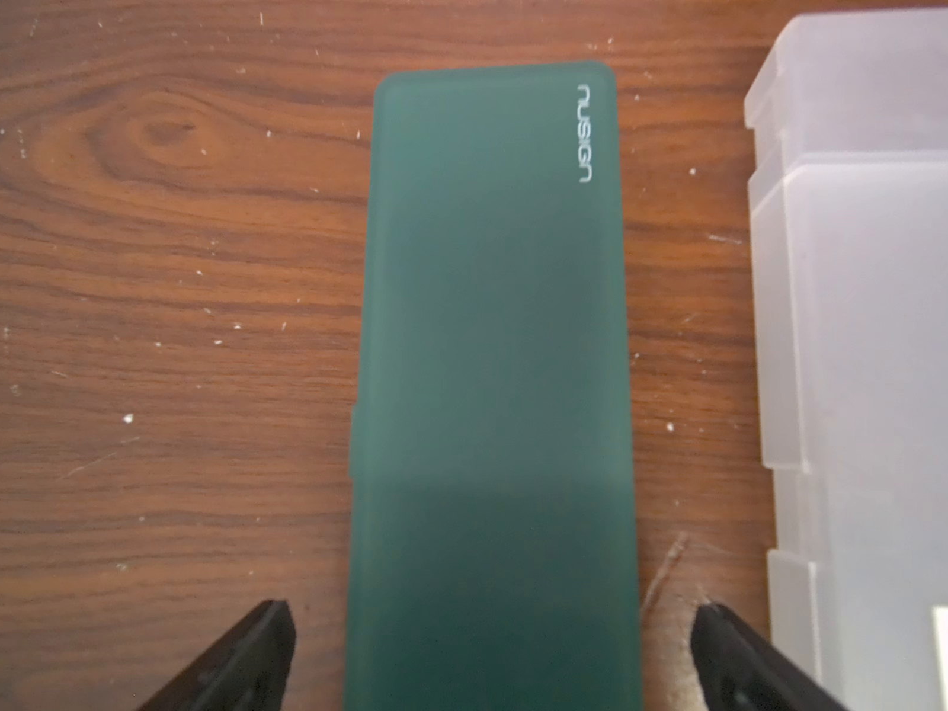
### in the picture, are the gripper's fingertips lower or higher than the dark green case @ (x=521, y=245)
The gripper's fingertips are lower in the picture.

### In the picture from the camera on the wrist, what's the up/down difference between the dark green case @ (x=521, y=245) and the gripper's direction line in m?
In the eye-in-hand camera, the up/down gap between the gripper's aim and the dark green case is 0.07 m up.

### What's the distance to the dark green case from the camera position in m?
The dark green case lies at roughly 0.11 m from the camera.

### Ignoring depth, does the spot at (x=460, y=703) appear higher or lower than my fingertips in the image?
The spot at (x=460, y=703) is lower in the image.

